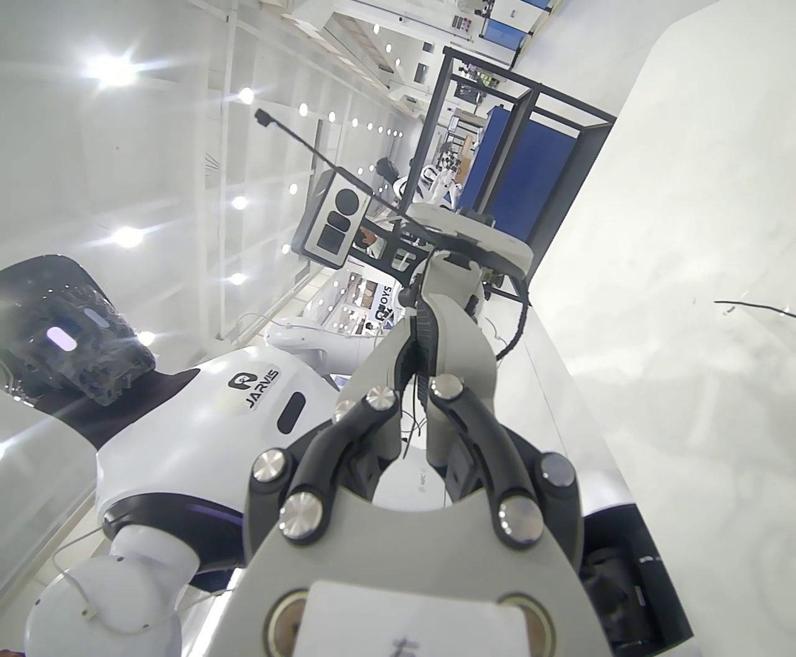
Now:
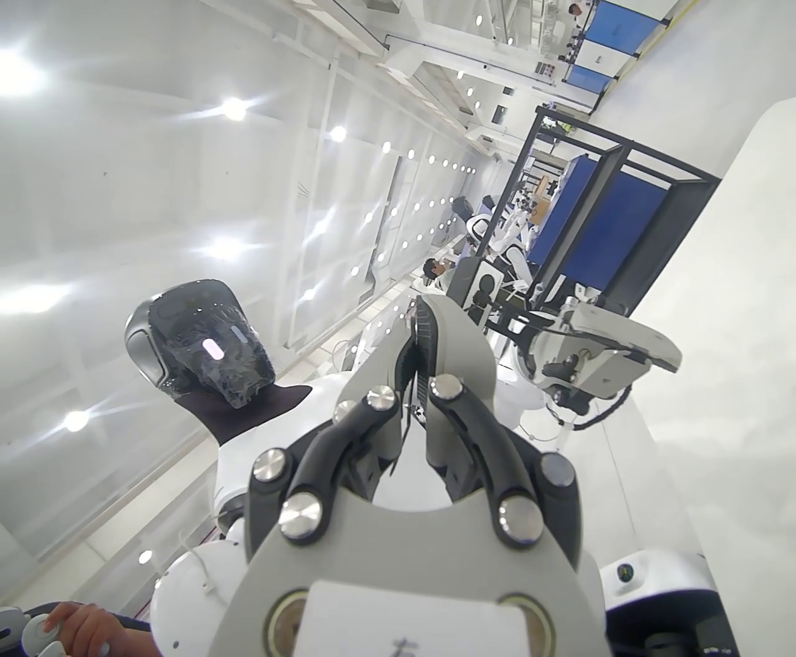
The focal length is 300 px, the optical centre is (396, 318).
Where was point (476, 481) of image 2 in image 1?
on the gripper
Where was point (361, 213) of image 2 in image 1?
[284, 185]
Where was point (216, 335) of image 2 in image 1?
[63, 321]
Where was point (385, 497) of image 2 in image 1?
hidden
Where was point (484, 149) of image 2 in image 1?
[409, 110]
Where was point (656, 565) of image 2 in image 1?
[588, 486]
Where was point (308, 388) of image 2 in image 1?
[196, 370]
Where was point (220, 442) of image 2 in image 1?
[96, 446]
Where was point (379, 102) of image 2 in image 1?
[289, 60]
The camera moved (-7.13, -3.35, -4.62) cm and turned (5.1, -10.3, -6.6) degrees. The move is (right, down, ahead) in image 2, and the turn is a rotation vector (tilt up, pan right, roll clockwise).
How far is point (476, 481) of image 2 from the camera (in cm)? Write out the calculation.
In image 1: it moves with the camera, so can't triangulate
Estimated depth: about 7.3 cm
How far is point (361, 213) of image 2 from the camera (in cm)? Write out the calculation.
In image 1: (284, 185)
Lens distortion: small
Corrected for the turn = (284, 185) rotated by (-5.1, 10.3, 6.6) degrees = (358, 213)
Disparity in x = 358 - 361 = -3 px, too small to triangulate
Estimated depth: about 582.0 cm
